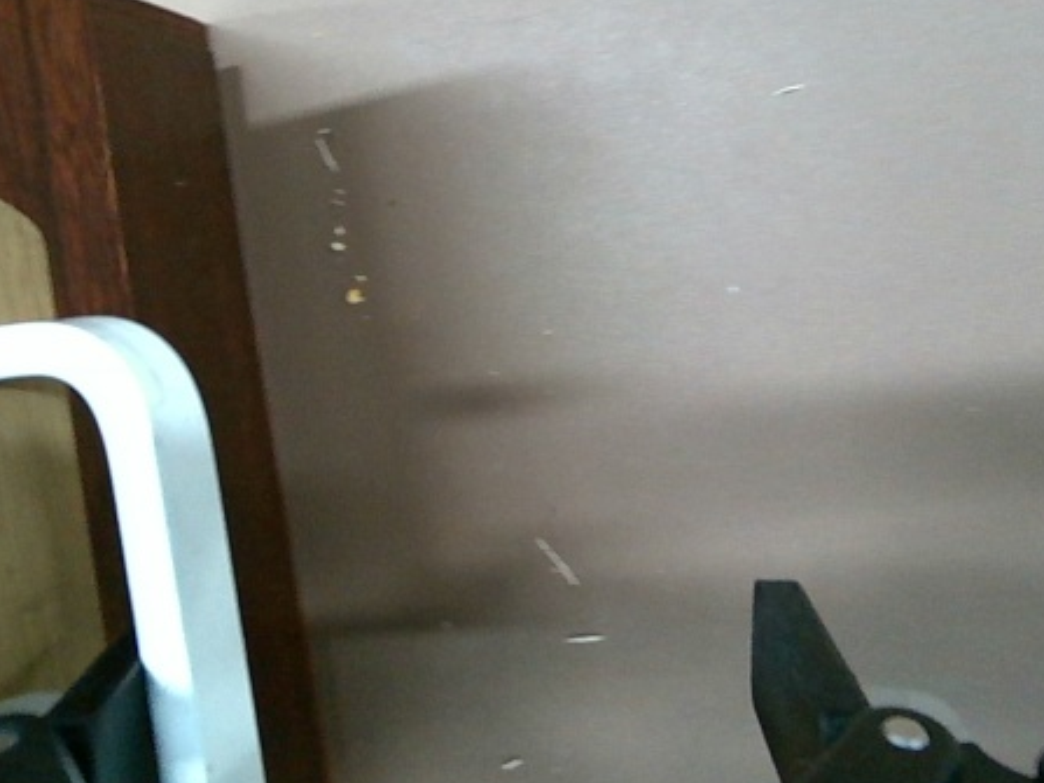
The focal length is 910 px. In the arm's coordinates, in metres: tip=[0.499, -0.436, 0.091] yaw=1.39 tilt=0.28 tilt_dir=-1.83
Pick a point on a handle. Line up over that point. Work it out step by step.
Handle: pixel (166, 487)
Where the gripper would land: (606, 451)
Gap right in the image ≈ -0.028 m
Gap up in the image ≈ 0.035 m (as if seen from straight overhead; perspective puts the point's pixel below the landing spot)
Image right, in the arm's axes = (cos(yaw), sin(yaw)) = (cos(1.39), sin(1.39)) = (0.180, 0.984)
Image up, in the arm's axes = (-sin(yaw), cos(yaw)) = (-0.984, 0.180)
Move = gap right × image right + gap up × image up = -0.028 × (0.180, 0.984) + 0.035 × (-0.984, 0.180) = (-0.039, -0.021) m
Target = tip + move = (0.499, -0.436) + (-0.039, -0.021) = (0.460, -0.457) m
Distance to move = √((-0.039)² + (-0.021)²) = 0.044 m
Already lined up (within 0.02 m)? 0.044 ≥ 0.02, so no
